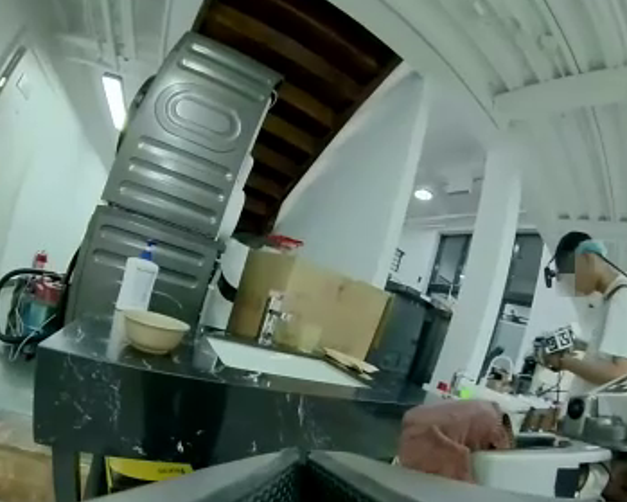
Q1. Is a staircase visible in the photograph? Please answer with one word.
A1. Yes

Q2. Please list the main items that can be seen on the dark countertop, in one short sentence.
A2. The countertop holds a bowl, a white bottle with a blue top, a brown cardboard box and a flat white sheet or board.

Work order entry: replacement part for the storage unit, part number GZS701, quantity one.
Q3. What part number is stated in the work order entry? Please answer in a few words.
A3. Part number GZS701

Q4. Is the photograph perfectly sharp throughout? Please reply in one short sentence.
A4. No, the photograph is somewhat soft and lacks fine detail.

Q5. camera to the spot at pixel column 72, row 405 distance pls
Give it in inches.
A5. 9.6

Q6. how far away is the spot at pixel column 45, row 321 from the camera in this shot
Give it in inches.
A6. 42.0

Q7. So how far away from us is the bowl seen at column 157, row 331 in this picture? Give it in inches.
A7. 14.4

